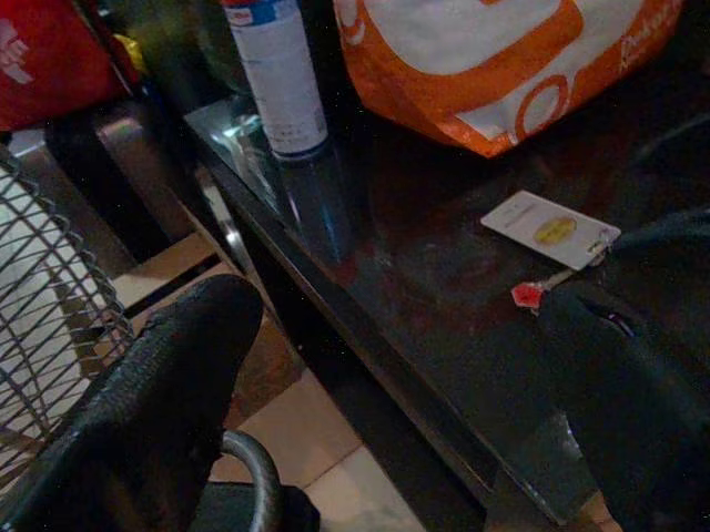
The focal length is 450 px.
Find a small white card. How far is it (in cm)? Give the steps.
Position in the image: (560, 233)
Endpoints: (495, 208), (602, 251)
Size in pixels = √((602 - 495)² + (251 - 208)²) = 115 px
Physical size ≈ 8.4 cm
Depth = focal length · physical size / size in pixels = 450 · 8.4 / 115 = 32.9 cm
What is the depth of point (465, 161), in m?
0.407
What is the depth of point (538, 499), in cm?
22.6
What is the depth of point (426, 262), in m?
0.337
